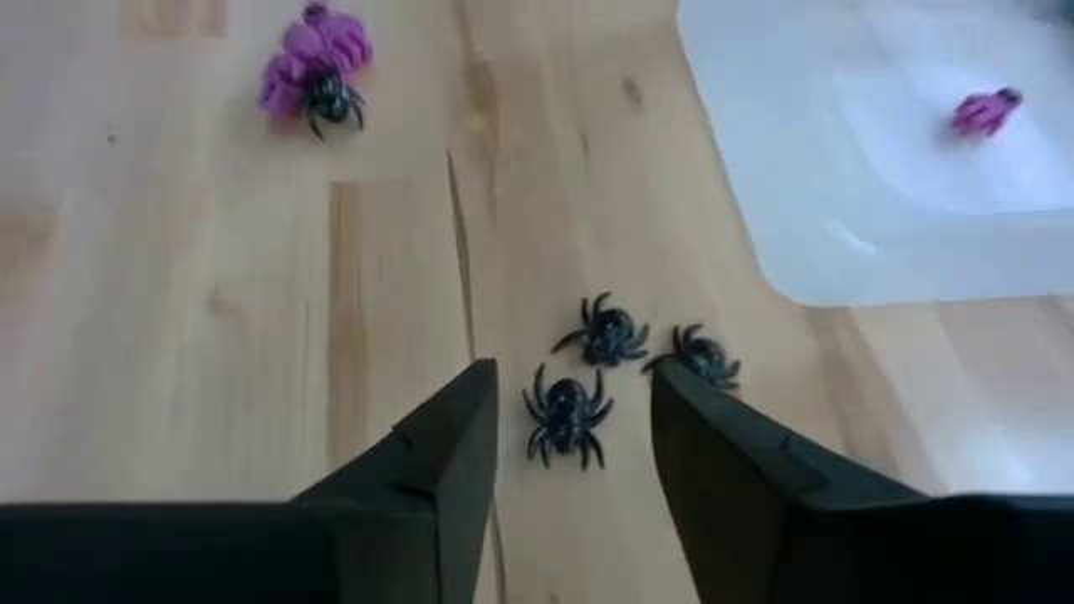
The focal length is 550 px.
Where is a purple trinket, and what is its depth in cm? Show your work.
Location: (985, 109)
Opposite edges: (957, 138), (1008, 87)
Size in the image = √((1008 - 957)² + (138 - 87)²) = 72 px
Actual size ≈ 3.2 cm
Depth = focal length × actual size / size in the image = 550 × 3.2 / 72 = 24.4 cm
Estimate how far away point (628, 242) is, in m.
0.20
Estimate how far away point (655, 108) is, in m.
0.24
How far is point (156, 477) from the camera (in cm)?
14.7
